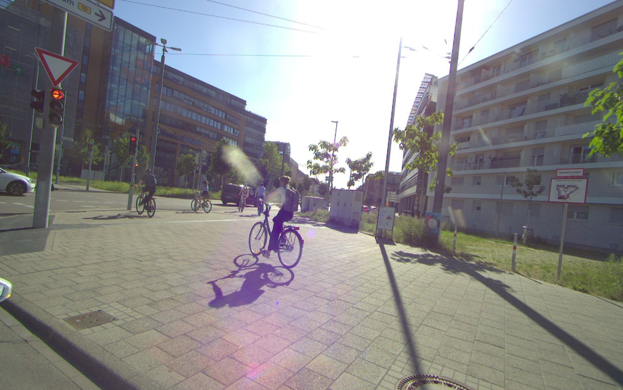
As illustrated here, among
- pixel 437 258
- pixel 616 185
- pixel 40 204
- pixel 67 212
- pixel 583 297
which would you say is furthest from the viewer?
pixel 616 185

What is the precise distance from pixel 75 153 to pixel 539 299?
5870cm

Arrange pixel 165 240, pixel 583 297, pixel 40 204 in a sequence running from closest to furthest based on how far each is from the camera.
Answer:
1. pixel 583 297
2. pixel 165 240
3. pixel 40 204

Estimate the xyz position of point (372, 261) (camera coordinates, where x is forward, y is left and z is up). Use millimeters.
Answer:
(7686, -1425, -1334)

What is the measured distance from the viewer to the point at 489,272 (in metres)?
7.86

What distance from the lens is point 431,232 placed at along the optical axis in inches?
465

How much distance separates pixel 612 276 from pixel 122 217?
48.3ft

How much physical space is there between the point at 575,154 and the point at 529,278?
30.3 metres

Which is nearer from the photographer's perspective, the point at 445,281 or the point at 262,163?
the point at 445,281

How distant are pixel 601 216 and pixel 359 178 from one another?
21682mm

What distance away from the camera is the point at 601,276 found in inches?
317

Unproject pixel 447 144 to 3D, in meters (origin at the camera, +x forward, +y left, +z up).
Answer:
(11.90, -5.00, 2.10)

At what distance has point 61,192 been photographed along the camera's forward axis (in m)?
19.3

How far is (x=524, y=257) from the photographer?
39.6 ft

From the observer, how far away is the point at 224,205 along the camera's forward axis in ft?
91.4

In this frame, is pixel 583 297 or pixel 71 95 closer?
pixel 583 297

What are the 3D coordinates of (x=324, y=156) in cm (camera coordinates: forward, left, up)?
(2265, -83, 323)

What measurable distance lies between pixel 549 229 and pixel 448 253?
29.8 metres

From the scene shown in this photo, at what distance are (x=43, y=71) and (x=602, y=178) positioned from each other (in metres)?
38.2

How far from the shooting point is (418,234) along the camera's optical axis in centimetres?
1208

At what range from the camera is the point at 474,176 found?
41.5 metres

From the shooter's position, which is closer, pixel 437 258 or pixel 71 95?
pixel 437 258

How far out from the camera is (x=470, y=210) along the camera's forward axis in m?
42.2
